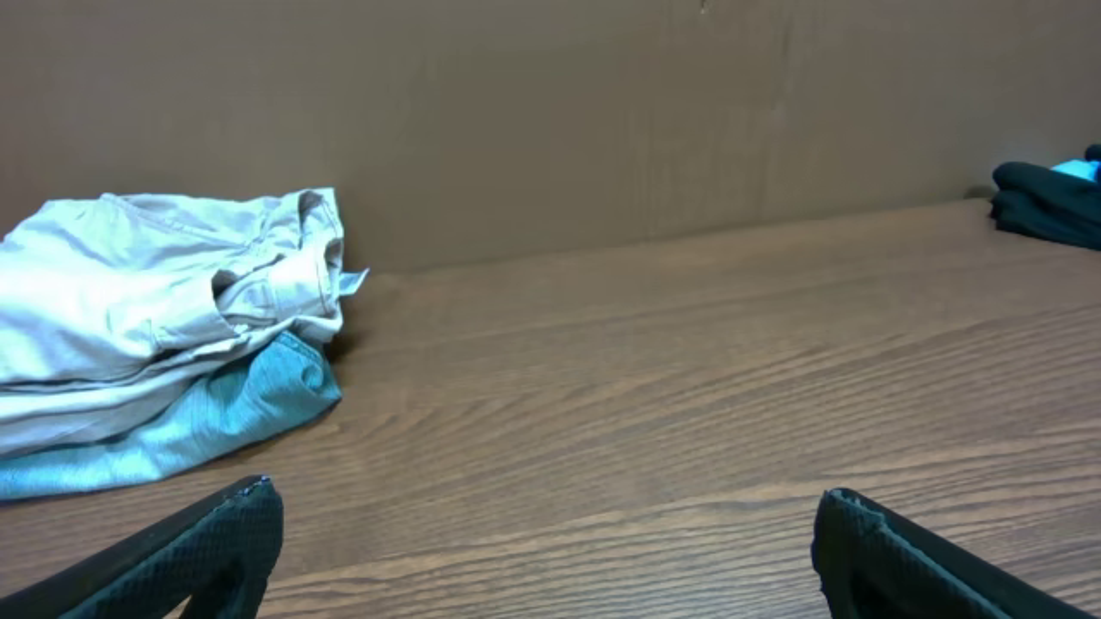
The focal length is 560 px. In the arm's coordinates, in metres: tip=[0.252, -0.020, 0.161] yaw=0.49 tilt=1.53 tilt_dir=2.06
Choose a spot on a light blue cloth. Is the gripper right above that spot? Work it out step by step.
Light blue cloth: pixel (272, 389)
Going straight down, the gripper lands: below the picture
Gap right in the picture ≈ -0.186 m
Gap up in the picture ≈ 0.225 m
Picture right, in the arm's axes = (cos(yaw), sin(yaw)) = (cos(0.49), sin(0.49)) = (0.882, 0.471)
Picture up, in the arm's axes = (-sin(yaw), cos(yaw)) = (-0.471, 0.882)
Move = gap right × picture right + gap up × picture up = -0.186 × (0.882, 0.471) + 0.225 × (-0.471, 0.882) = (-0.270, 0.111) m
Goal = tip + move = (0.252, -0.020) + (-0.270, 0.111) = (-0.018, 0.091) m
Distance to move = √((-0.270)² + 0.111²) = 0.292 m
Lined up (within 0.02 m)? 0.292 ≥ 0.02, so no
